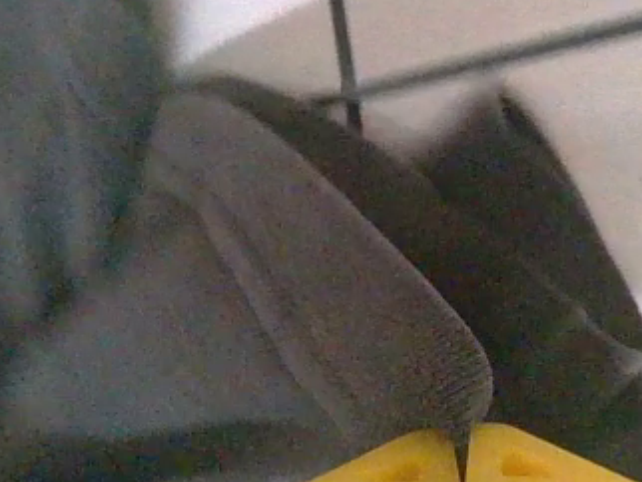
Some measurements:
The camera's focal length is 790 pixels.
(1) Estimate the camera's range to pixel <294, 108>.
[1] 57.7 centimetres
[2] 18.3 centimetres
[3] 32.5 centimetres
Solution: [2] 18.3 centimetres
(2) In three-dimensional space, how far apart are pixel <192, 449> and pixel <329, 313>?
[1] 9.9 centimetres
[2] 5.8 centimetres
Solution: [2] 5.8 centimetres
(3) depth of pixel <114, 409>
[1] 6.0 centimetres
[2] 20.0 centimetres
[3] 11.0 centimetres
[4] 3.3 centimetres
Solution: [2] 20.0 centimetres
